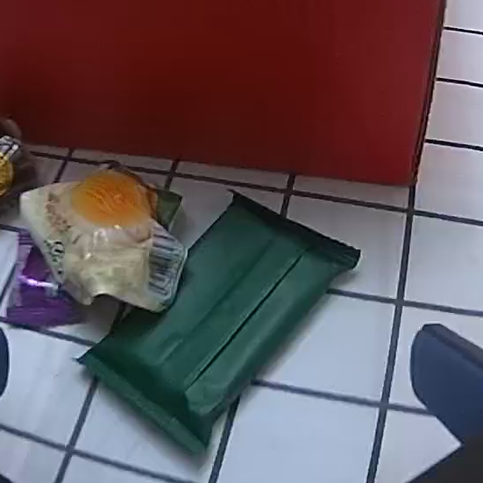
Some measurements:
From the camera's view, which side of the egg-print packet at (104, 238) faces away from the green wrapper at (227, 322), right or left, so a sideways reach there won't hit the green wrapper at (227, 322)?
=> Left.
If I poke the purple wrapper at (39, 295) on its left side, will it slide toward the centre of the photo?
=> Yes.
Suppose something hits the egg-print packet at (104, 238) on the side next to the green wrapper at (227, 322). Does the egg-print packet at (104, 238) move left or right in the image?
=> Left.
